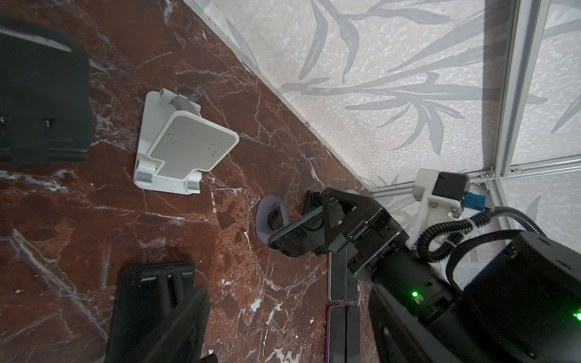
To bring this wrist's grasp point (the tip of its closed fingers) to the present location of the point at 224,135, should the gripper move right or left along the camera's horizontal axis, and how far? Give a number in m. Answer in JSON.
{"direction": "left", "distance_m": 0.062}

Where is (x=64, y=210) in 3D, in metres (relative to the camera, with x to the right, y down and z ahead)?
(-0.193, 0.024, 0.174)

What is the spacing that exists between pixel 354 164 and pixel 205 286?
23.81 inches

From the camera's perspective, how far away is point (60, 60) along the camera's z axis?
0.128 meters

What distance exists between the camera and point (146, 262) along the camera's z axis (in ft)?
0.700

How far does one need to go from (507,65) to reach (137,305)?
60.9cm

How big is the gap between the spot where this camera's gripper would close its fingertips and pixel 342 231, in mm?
129

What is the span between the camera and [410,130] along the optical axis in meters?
0.551

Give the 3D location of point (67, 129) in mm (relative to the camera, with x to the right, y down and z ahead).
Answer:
(-163, -36, 149)

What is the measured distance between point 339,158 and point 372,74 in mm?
284

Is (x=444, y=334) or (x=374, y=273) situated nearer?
(x=444, y=334)

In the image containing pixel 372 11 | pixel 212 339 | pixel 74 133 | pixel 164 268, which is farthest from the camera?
pixel 372 11

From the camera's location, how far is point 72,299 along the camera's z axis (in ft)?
0.556

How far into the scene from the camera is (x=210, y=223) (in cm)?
27.4

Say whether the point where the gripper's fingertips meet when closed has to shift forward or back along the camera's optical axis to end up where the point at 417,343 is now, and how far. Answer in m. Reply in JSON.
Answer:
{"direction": "back", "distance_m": 0.033}

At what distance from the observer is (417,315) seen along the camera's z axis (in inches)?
6.80

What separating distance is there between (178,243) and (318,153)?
1.256 feet

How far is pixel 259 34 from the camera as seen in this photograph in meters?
0.374

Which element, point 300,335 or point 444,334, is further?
point 300,335

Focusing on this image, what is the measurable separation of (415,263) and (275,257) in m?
0.222

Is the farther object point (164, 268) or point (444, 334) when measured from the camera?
point (164, 268)

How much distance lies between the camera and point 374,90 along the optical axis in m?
0.457

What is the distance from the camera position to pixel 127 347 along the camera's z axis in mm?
184

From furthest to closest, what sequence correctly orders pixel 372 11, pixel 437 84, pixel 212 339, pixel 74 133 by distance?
pixel 437 84 > pixel 372 11 > pixel 212 339 > pixel 74 133

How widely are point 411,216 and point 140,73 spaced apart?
863mm

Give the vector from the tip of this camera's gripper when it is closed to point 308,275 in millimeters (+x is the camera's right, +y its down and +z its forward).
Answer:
(40, 132, 325)

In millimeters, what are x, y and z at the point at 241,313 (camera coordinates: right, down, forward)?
(-68, 174, 287)
